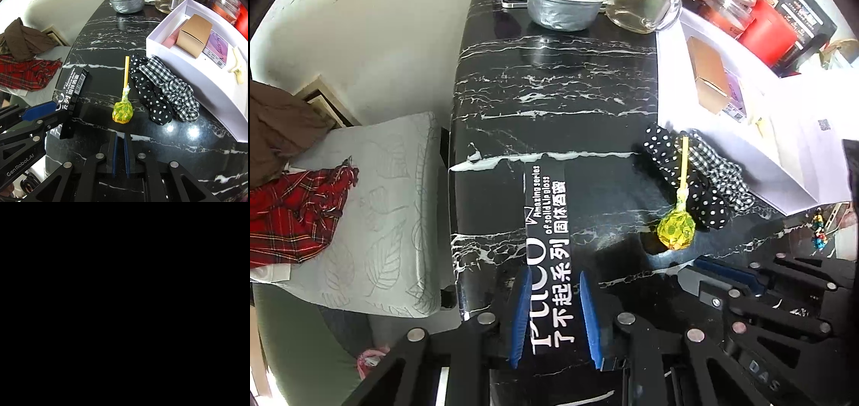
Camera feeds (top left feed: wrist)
From the lens, the spot at pixel x=166, y=78 is about 10.8 cm away.
Between the brown box at pixel x=193, y=35 and the black marble table at pixel x=105, y=32, the one that lies farther from the camera is the black marble table.
The Euclidean distance from the brown box at pixel x=193, y=35 to the yellow-wrapped lollipop at pixel x=122, y=112 measures 15.0 cm.
Looking through the camera, the yellow-wrapped lollipop at pixel x=122, y=112 is about 11.3 cm away.
Relative to the camera, the spot at pixel x=49, y=39 sits at a depth of 49.9 cm.
From the viewpoint of this photo, the spot at pixel x=103, y=129 is 14.1 cm away.
In the comparison between the spot at pixel x=48, y=106 and the white tray at pixel x=199, y=86, the closer to the camera is the white tray at pixel x=199, y=86.
In this image, the depth of the spot at pixel x=185, y=158 is roughly 11.2 cm.
